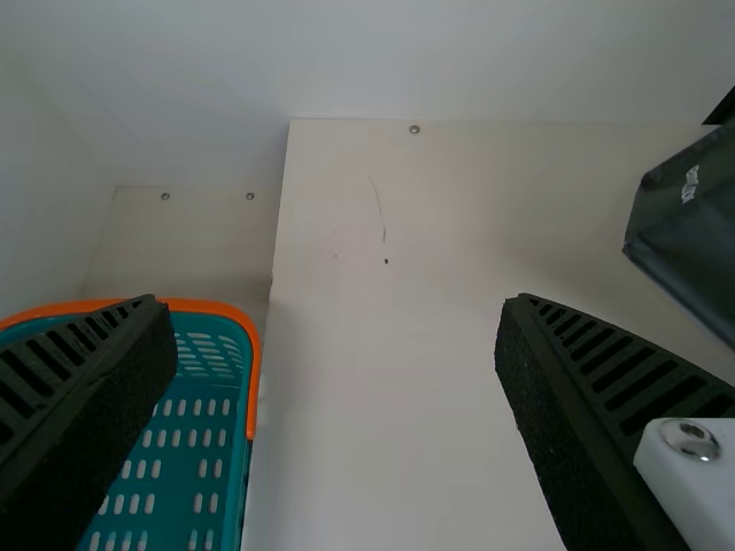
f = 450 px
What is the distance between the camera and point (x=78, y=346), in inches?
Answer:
Roughly 3.5 in
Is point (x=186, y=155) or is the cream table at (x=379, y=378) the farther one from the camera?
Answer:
Point (x=186, y=155)
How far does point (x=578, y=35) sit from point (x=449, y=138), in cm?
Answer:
Roughly 18.5 cm
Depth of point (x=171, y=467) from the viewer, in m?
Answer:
Roughly 0.442 m
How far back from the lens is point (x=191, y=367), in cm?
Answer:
Roughly 47.1 cm
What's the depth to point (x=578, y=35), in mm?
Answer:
Roughly 507 mm
